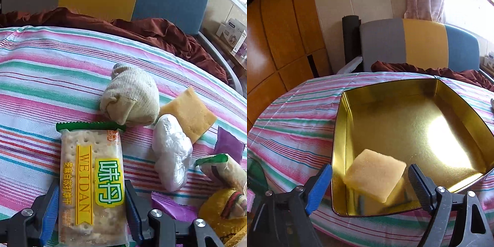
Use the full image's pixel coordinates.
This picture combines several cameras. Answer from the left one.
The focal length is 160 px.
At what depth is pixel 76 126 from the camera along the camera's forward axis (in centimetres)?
12.4

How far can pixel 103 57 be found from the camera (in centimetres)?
22.4

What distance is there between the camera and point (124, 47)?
10.40 inches

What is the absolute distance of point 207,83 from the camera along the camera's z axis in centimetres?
29.6

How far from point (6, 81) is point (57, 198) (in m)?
0.158

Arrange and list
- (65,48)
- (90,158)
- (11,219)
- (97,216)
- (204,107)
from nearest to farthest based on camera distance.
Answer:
(11,219), (97,216), (90,158), (204,107), (65,48)

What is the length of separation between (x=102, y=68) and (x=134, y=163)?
0.447 ft

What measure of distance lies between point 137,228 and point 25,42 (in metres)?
0.304

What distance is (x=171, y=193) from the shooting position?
13.7 cm

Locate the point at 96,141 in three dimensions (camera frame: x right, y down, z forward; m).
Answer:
(-0.021, 0.014, 0.119)

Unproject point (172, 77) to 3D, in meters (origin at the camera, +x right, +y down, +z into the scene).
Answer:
(0.088, -0.081, 0.254)

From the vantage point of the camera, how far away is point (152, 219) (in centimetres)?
7.1

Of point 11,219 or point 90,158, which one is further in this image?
point 90,158

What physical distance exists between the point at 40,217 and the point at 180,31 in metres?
0.577

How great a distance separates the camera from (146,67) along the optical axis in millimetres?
244

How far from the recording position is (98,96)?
0.572 feet

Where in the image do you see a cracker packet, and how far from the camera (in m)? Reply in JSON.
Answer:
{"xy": [92, 185], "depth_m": 0.099}

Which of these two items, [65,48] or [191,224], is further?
[65,48]
